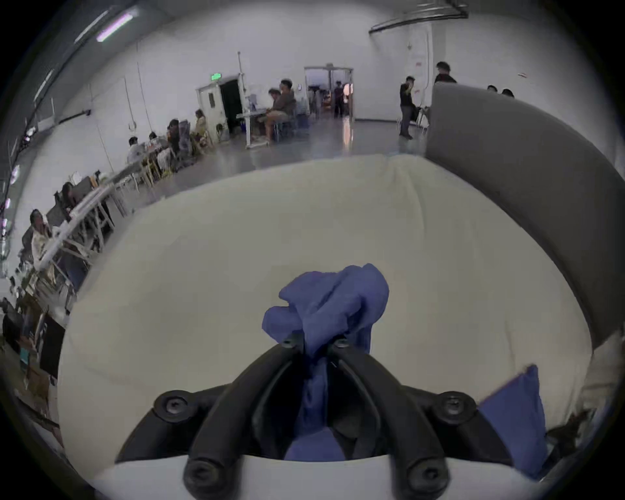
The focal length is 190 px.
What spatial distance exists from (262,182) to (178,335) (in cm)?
67.1

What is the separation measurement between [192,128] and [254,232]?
192.11 inches

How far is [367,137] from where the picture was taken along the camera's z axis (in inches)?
145.90

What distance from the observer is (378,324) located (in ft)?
0.979

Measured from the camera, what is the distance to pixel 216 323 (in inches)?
12.52

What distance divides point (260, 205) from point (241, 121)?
6.469 meters

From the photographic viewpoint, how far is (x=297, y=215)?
0.549 m

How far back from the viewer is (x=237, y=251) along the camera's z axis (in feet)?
1.502

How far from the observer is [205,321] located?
0.321 m

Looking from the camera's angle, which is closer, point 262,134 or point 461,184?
point 461,184

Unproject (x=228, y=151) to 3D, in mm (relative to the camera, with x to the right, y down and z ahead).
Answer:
(-1976, -2317, 3637)

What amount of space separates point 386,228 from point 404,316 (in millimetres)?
256

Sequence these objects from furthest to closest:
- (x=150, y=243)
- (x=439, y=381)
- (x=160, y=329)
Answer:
(x=150, y=243), (x=160, y=329), (x=439, y=381)

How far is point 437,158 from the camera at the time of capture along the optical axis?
855mm

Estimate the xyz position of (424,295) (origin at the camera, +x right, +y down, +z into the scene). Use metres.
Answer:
(0.226, 0.091, 0.325)

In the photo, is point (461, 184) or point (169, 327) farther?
point (461, 184)

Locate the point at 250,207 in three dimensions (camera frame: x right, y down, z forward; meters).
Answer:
(-0.216, -0.149, 0.611)

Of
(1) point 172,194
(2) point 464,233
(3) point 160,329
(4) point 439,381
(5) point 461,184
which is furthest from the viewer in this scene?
(1) point 172,194

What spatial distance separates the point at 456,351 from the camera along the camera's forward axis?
23.3 cm

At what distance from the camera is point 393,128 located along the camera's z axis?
4.882 metres

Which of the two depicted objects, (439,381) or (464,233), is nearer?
(439,381)

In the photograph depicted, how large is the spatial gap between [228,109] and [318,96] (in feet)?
10.087

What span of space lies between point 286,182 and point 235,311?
566 mm
